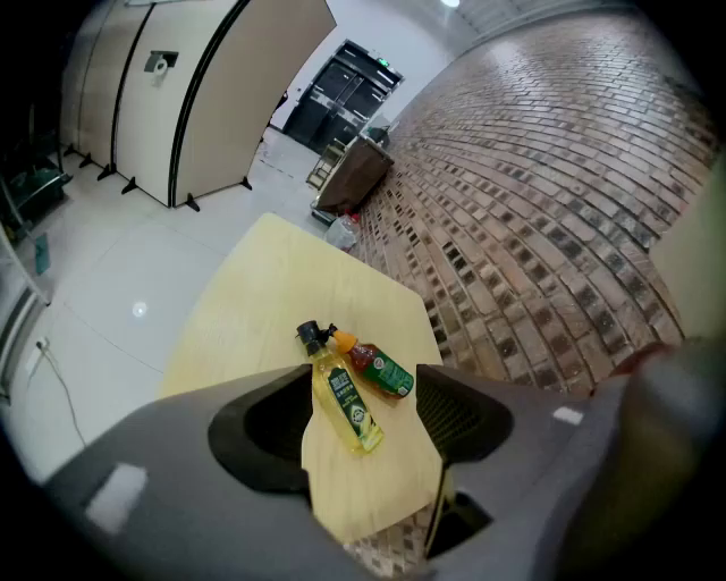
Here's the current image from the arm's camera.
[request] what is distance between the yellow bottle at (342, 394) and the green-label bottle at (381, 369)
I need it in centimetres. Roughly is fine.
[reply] 8 cm
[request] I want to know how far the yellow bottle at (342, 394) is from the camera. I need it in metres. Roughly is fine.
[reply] 0.21 m
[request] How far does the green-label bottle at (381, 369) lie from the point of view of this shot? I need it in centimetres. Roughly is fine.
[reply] 26 cm
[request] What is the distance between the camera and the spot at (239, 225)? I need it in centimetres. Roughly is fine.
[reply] 117 cm
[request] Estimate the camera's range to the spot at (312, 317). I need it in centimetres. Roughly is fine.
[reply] 30 cm
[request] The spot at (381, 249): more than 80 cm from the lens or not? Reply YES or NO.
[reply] YES
